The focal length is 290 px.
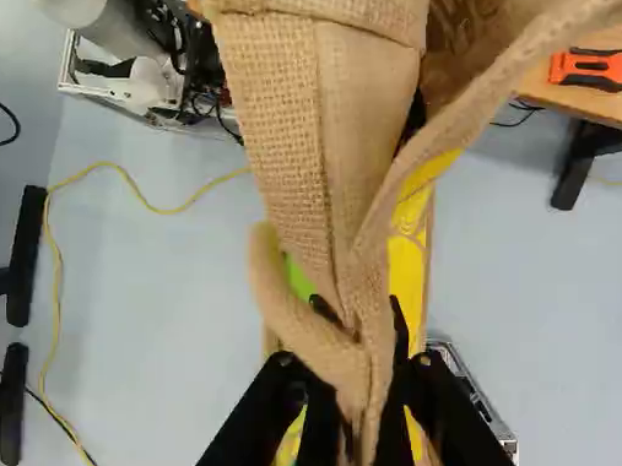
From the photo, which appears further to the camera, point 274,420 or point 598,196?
point 598,196

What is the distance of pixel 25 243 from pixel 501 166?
6.247 feet

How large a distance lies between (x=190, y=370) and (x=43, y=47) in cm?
148.0

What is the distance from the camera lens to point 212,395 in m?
1.253

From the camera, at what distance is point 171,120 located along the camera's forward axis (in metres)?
1.121

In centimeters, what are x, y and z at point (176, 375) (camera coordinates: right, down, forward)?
(-54.9, 59.0, 128.3)

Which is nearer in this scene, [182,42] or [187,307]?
[182,42]

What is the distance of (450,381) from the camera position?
0.107m

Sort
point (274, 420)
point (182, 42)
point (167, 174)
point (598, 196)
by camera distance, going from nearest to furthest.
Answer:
point (274, 420) → point (182, 42) → point (598, 196) → point (167, 174)

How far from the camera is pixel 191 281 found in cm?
125.8

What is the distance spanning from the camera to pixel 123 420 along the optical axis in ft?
4.364

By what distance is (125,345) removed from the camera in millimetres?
1322

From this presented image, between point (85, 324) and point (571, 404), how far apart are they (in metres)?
1.960

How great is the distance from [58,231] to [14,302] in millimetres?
346

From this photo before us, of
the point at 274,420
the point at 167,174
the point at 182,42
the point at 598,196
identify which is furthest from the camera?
the point at 167,174

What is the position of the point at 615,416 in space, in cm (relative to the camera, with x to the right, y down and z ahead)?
(112.4, 68.5, 90.7)

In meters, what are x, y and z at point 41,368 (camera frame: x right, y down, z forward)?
(-1.163, 0.590, 1.404)

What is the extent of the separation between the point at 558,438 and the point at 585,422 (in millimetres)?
116

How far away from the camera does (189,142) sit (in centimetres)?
123.1

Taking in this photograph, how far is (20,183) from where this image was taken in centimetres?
139.1

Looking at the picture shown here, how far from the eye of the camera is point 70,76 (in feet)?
2.660

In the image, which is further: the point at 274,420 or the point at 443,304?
the point at 443,304

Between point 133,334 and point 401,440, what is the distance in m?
1.482
